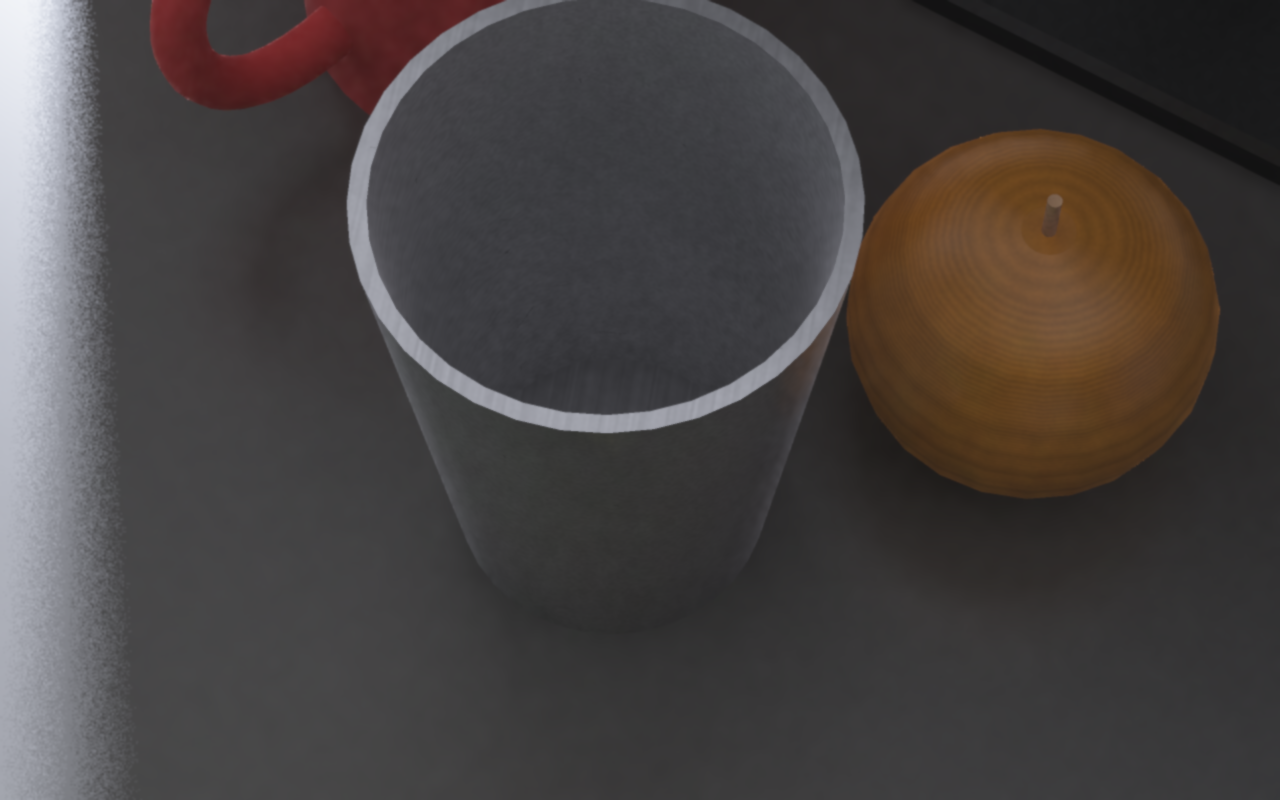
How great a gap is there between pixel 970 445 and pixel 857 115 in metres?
0.10

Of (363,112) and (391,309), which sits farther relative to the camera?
(363,112)

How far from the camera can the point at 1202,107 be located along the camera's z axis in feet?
2.18

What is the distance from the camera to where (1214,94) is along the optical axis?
66.6 cm

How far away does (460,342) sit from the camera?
0.61 m

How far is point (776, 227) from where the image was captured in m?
0.59

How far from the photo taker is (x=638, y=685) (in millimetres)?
624

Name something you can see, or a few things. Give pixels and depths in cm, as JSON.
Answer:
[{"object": "cup", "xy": [607, 288], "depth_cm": 62.9}]

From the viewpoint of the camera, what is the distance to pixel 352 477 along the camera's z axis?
642 millimetres

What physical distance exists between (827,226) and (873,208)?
0.11 m

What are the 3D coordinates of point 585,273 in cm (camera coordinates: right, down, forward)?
(-1.0, -2.2, 62.5)

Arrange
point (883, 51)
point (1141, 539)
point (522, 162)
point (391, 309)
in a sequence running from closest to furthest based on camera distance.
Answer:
point (391, 309) → point (522, 162) → point (1141, 539) → point (883, 51)

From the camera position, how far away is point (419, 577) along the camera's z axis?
633mm

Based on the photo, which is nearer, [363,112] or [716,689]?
[716,689]

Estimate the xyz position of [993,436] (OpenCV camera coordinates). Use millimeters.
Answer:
(60, 6, 600)

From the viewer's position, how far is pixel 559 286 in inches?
24.65

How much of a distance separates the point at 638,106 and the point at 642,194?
0.080 feet

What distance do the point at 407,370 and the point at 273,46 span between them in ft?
0.41
